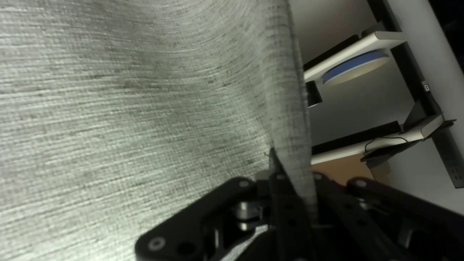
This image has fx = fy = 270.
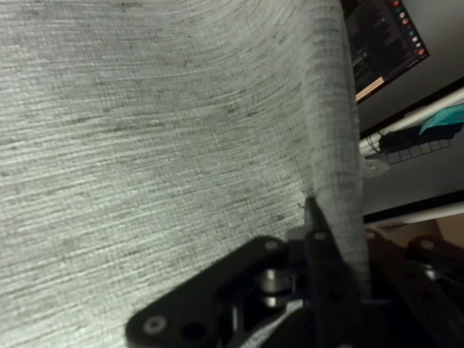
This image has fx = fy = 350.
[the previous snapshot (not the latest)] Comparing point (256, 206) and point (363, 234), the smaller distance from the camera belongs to point (363, 234).
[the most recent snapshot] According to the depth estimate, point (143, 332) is 9 centimeters from the camera.
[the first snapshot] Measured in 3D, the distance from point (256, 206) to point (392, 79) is 112 centimeters.
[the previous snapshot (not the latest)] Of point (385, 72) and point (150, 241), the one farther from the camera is point (385, 72).
